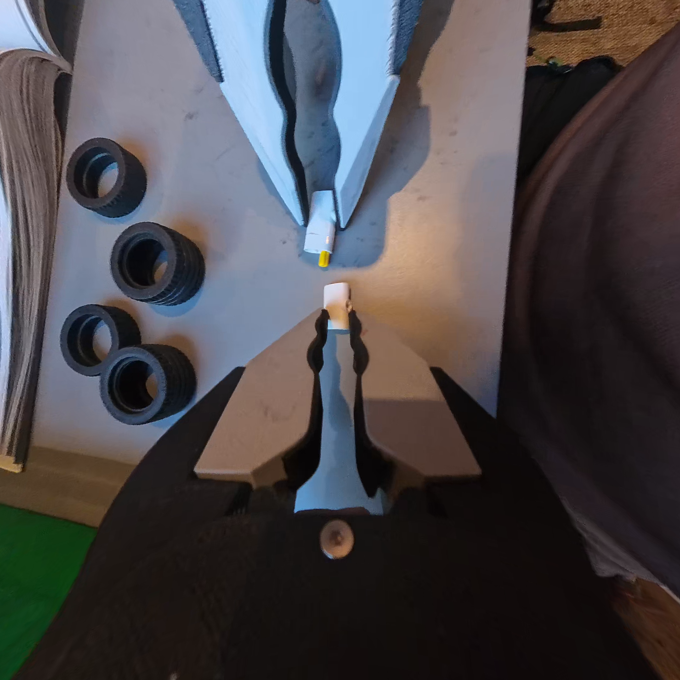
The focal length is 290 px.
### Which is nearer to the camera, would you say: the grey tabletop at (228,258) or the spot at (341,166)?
The spot at (341,166) is closest.

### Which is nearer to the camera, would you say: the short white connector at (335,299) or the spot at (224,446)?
The spot at (224,446) is closest.

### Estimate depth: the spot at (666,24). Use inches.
I'd say 28.0 in.

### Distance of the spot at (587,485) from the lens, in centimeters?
It's roughly 15.2 cm from the lens.

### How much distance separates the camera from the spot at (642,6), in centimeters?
I'd estimate 72.1 cm.

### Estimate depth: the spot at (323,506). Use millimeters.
Around 156 mm.

